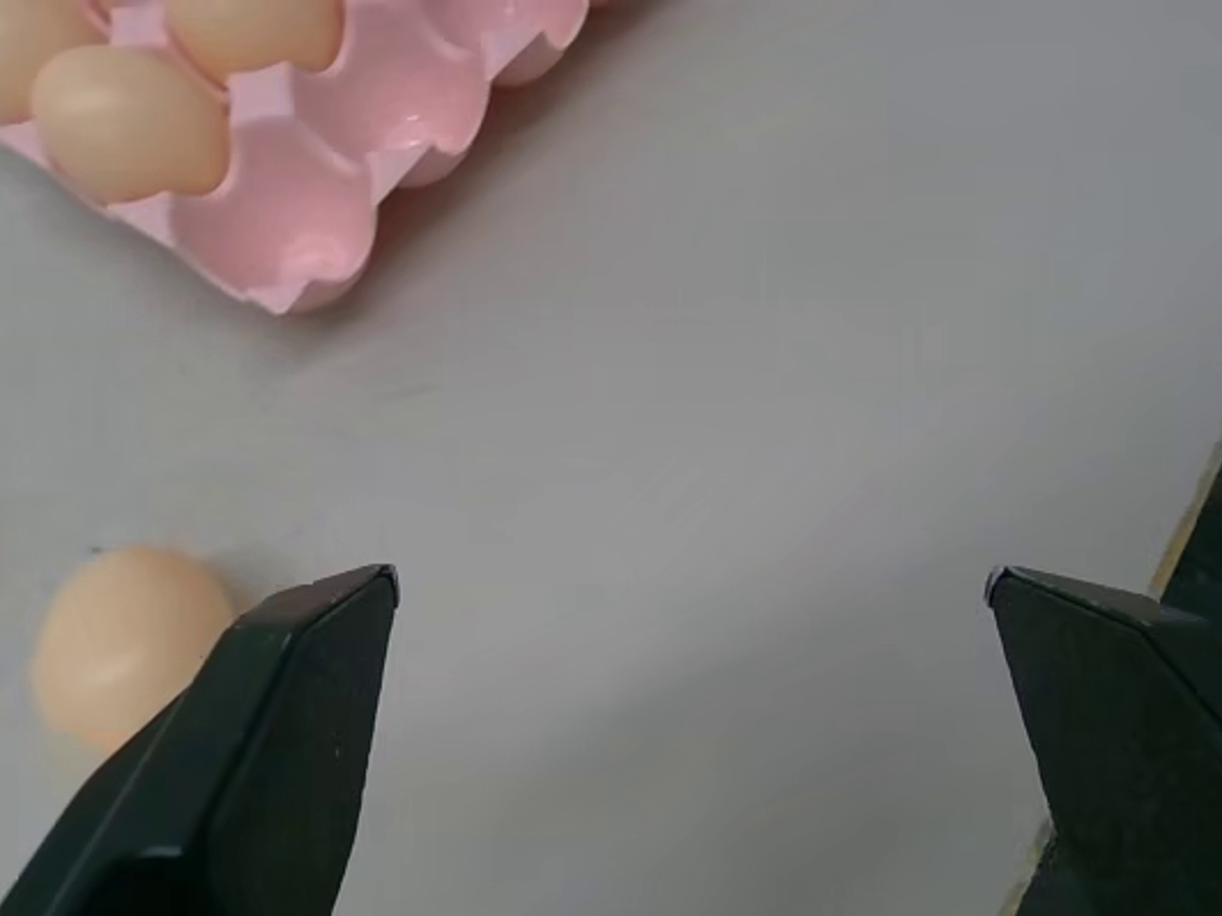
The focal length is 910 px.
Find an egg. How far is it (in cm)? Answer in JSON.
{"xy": [130, 629], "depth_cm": 17.3}
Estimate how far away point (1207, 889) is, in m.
0.067
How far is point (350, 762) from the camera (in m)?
0.085
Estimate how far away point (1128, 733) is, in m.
0.077
